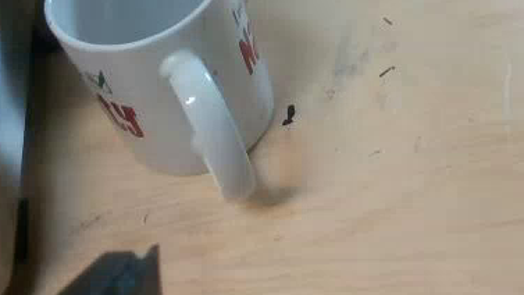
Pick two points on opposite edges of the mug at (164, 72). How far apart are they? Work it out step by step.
Actual size ≈ 7.6 cm
Edges: (104, 111), (247, 20)
Size in pixels = √((247 - 104)² + (111 - 20)²) = 169 px
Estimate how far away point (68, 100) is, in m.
0.465
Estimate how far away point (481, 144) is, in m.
0.400
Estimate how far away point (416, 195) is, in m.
0.388
